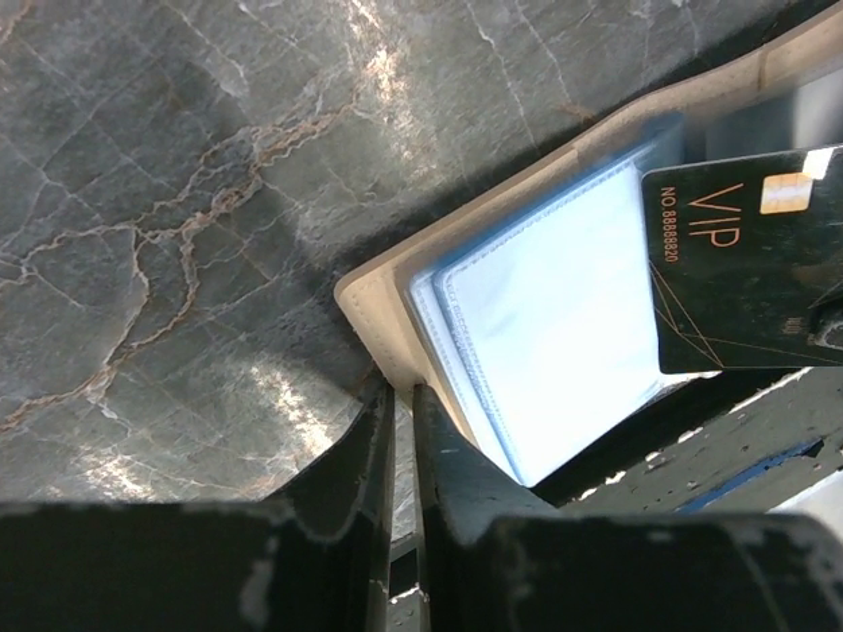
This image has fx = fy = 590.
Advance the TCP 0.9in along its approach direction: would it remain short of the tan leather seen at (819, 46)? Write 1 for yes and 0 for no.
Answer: 1
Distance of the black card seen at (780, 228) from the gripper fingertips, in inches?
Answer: About 3.7in.
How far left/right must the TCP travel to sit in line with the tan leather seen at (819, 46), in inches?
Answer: Right 3.5in.
